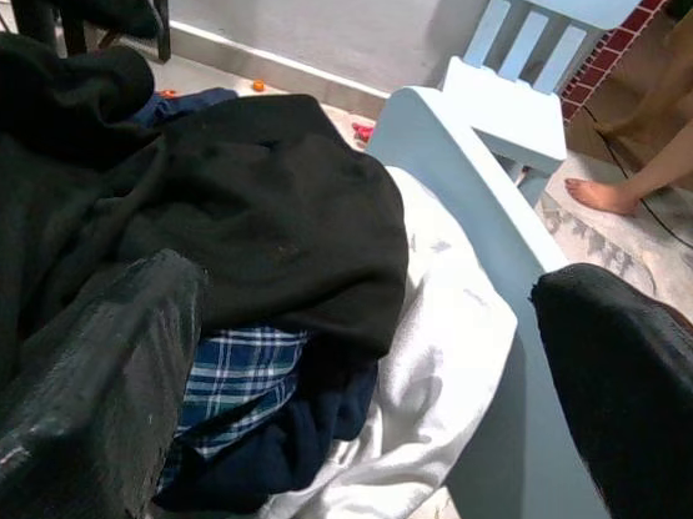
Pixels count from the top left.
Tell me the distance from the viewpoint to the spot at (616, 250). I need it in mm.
The z-distance from the camera to the spot at (616, 250) is 1422 millimeters.
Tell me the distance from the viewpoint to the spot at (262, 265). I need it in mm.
The z-distance from the camera to the spot at (262, 265) is 220 millimeters.
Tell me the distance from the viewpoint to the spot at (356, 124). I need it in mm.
The z-distance from the camera to the spot at (356, 124) is 1416 millimeters.
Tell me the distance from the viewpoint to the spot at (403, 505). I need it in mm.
The z-distance from the camera to the spot at (403, 505) is 266 millimeters.
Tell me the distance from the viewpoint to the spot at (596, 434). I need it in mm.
The z-distance from the camera to the spot at (596, 434) is 84 millimeters.
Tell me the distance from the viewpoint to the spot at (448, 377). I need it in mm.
The z-distance from the camera to the spot at (448, 377) is 296 millimeters.
